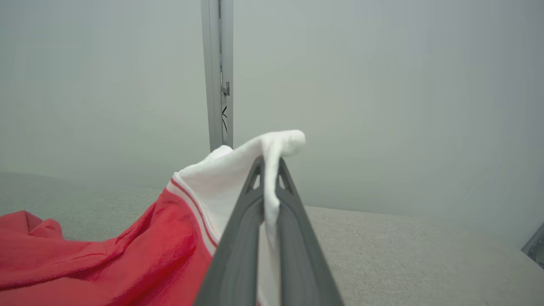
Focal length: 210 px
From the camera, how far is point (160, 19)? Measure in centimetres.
47.1 centimetres
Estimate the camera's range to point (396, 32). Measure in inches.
17.4 inches
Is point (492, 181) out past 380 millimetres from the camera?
yes
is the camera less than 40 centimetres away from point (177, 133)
no
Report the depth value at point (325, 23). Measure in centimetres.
45.2 centimetres
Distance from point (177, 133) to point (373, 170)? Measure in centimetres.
57.2 centimetres
